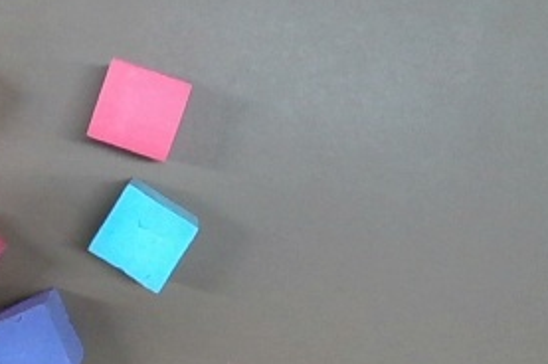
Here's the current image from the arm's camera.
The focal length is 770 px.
<question>I'm curious, is the light blue block located at x=147, y=232 narrower than 150 millimetres?
1: No
2: Yes</question>
<answer>2</answer>
<question>Which way must the light blue block located at x=147, y=232 move to be centred horizontally in the photo, right or left?
1: right
2: left</question>
<answer>1</answer>
